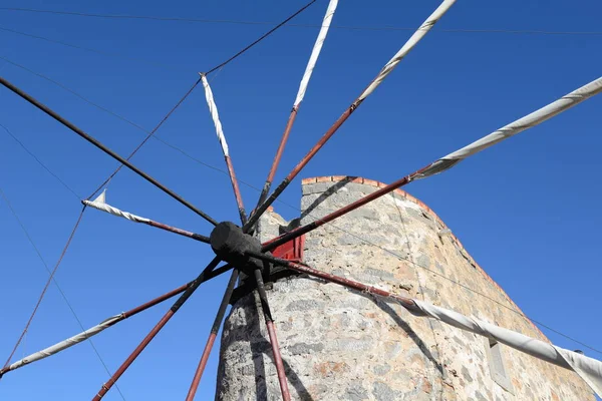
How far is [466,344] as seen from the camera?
219 inches

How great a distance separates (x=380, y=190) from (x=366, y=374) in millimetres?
1361

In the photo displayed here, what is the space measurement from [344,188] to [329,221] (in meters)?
0.84

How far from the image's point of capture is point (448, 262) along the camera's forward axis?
6227 mm

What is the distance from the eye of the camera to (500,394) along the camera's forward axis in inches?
228

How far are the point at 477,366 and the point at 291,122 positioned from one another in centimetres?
267

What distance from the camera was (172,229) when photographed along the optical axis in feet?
19.2

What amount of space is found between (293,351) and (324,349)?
254mm

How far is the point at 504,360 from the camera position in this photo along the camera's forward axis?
6.31 m

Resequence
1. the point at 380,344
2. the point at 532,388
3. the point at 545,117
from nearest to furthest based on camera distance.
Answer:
the point at 545,117 → the point at 380,344 → the point at 532,388

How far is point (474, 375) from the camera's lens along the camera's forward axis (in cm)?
542

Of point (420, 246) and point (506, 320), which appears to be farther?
point (506, 320)

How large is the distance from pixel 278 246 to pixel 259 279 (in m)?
0.31

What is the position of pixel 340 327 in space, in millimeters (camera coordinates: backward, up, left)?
(-5277, -990, -309)

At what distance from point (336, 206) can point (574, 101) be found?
2.37 m

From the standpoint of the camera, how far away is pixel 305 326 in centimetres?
538

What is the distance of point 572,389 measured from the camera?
28.3ft

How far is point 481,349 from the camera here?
5.80m

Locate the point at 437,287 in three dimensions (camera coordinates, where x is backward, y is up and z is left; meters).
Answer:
(-5.77, -0.74, -1.17)

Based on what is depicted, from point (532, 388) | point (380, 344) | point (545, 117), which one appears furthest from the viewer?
point (532, 388)

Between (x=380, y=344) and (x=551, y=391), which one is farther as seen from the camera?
(x=551, y=391)

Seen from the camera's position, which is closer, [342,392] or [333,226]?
[342,392]

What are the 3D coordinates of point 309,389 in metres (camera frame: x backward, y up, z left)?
(-5.03, -1.40, -0.06)
